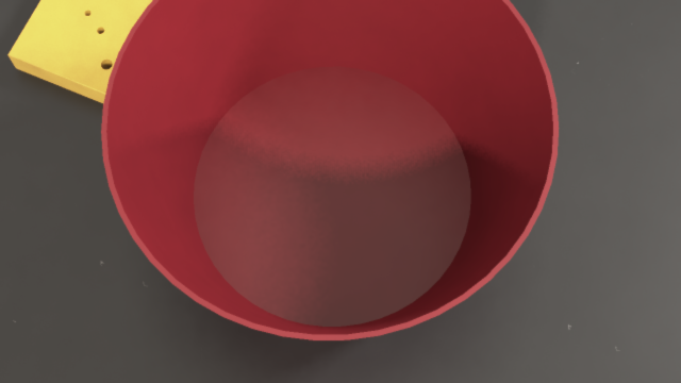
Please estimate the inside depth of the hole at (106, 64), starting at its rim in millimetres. Roughly 8 mm
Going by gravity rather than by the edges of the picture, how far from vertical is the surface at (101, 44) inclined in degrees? Roughly 90 degrees
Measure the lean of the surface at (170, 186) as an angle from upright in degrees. Roughly 16 degrees
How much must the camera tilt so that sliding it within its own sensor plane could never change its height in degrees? Roughly 20 degrees
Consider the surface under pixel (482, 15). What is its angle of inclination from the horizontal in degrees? Roughly 75 degrees
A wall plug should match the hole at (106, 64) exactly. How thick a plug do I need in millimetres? Roughly 7 mm
